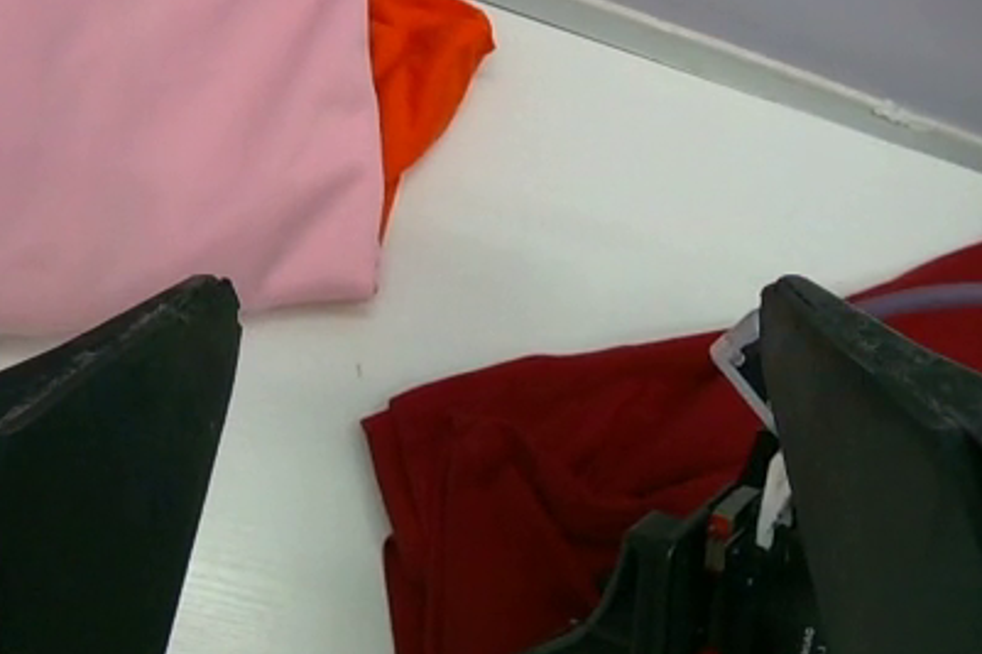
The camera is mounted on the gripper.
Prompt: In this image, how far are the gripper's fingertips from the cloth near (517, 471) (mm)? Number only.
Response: 318

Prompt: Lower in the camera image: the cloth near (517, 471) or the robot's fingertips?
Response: the cloth near (517, 471)

